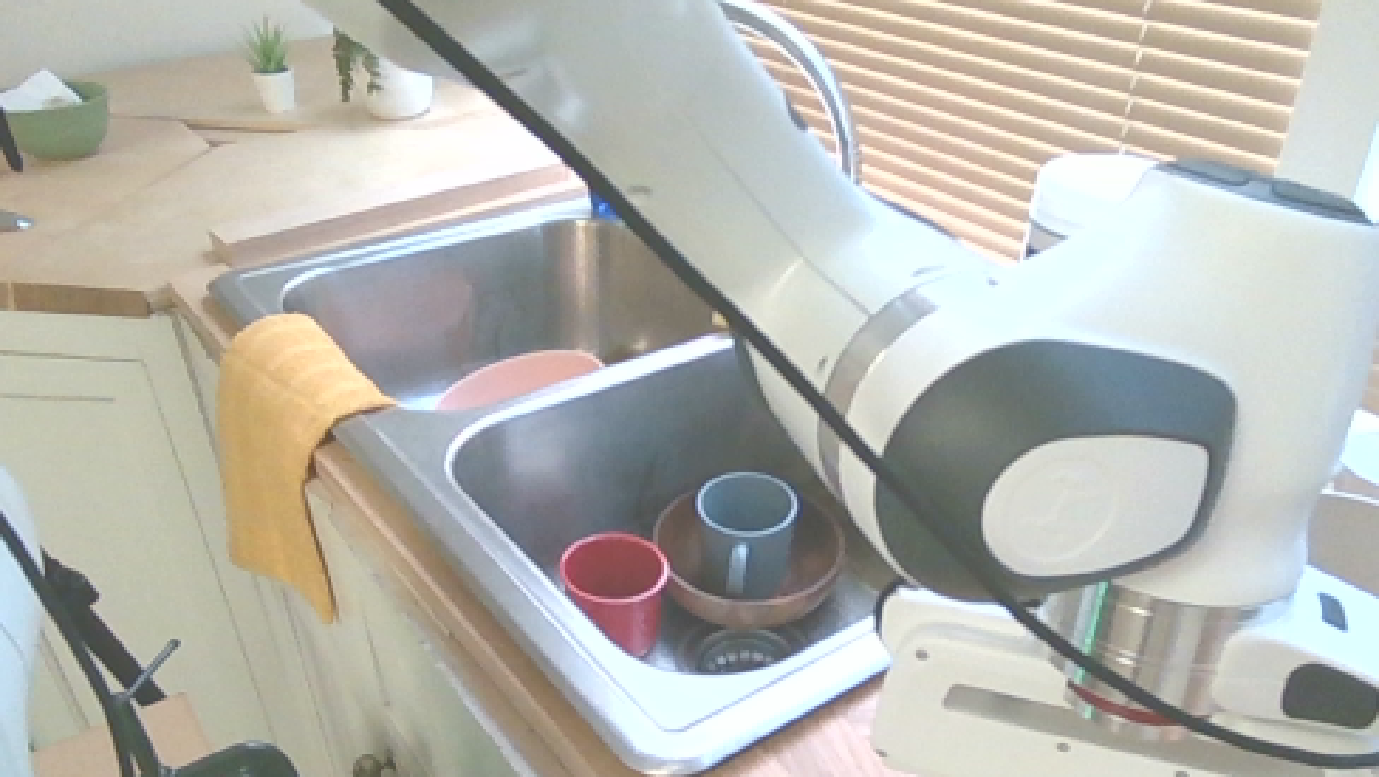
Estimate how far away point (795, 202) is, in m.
0.386
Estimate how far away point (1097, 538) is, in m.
0.322
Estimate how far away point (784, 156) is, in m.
0.375
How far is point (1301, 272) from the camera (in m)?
0.316
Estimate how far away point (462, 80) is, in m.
0.271
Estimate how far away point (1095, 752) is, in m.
0.436
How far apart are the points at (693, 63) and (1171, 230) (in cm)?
15.1
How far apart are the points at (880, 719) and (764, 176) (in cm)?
22.5
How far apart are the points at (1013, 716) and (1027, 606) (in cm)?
4.7
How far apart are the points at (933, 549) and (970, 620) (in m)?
0.130
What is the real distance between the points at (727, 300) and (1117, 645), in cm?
18.4
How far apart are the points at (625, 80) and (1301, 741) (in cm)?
31.7
